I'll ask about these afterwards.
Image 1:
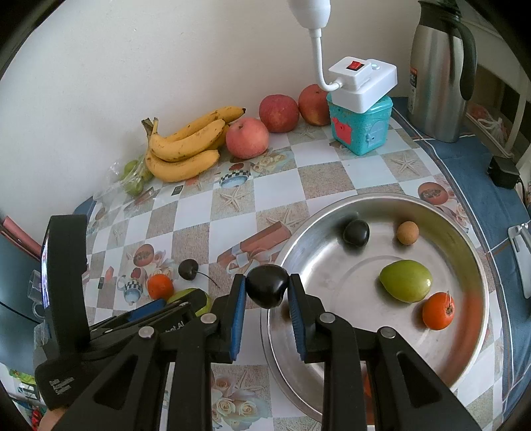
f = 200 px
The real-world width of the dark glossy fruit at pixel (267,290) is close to two centimetres.
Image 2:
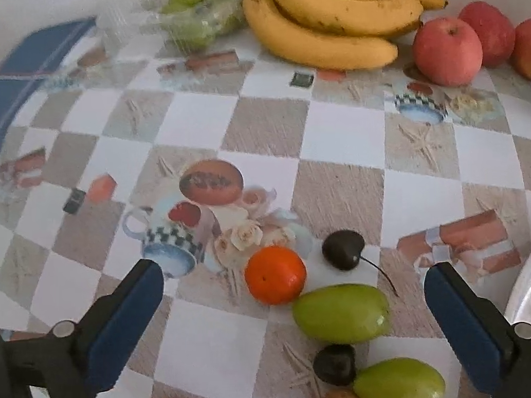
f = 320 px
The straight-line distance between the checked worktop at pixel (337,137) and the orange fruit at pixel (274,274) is thirteen centimetres.
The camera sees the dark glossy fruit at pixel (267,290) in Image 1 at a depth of eleven centimetres.
